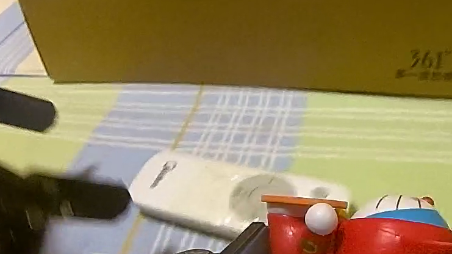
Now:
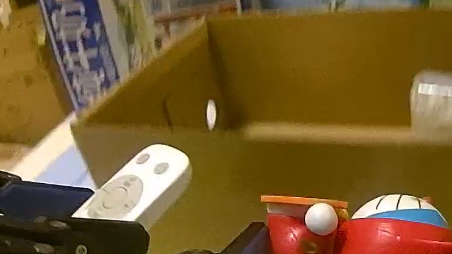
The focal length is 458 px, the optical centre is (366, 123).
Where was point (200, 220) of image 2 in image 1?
[115, 17]
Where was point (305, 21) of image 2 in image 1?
out of view
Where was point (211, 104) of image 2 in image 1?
out of view
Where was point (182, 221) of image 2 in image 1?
[97, 24]
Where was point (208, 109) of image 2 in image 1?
out of view
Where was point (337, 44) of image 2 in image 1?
out of view
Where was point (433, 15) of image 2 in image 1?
out of view
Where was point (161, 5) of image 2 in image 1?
out of view
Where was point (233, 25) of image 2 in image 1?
out of view
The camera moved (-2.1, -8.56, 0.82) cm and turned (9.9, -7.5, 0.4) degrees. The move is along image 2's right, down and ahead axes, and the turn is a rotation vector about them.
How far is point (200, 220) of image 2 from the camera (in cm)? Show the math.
Same point in image 1: (115, 17)
Lens distortion: too large to triangulate
Estimated depth ≈ 28.7 cm
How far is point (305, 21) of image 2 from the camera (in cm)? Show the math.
Same point in image 1: out of view, so can't triangulate
Estimated depth ≈ 42.1 cm
